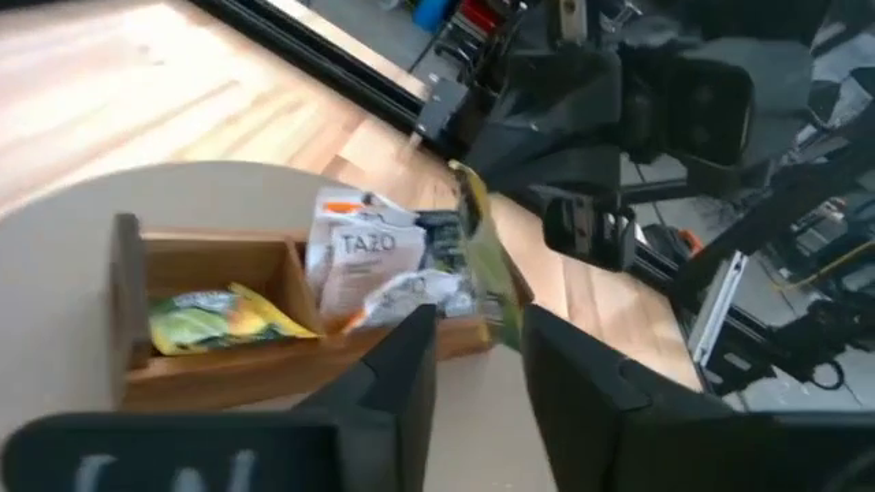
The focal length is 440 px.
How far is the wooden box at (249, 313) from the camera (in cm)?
22.6
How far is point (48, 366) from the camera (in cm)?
19.6
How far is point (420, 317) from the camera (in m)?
0.096
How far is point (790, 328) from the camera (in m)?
0.672
